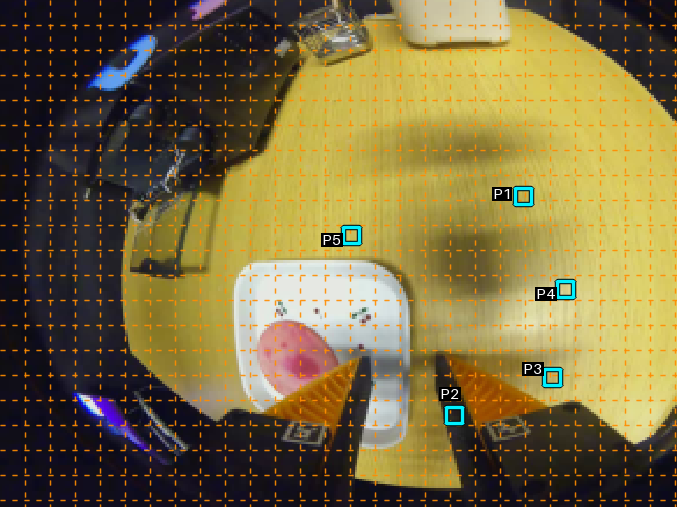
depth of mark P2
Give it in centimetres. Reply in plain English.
Mark P2 appears at a camera distance of 7.8 cm.
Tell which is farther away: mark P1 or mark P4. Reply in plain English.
Of mark P1 and mark P4, the camera is farther from mark P1.
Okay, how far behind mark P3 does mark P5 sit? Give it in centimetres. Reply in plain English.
The depth offset of mark P5 relative to mark P3 is 8.4 cm.
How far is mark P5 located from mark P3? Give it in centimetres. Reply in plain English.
The Euclidean distance from mark P5 to mark P3 measures 17.7 cm.
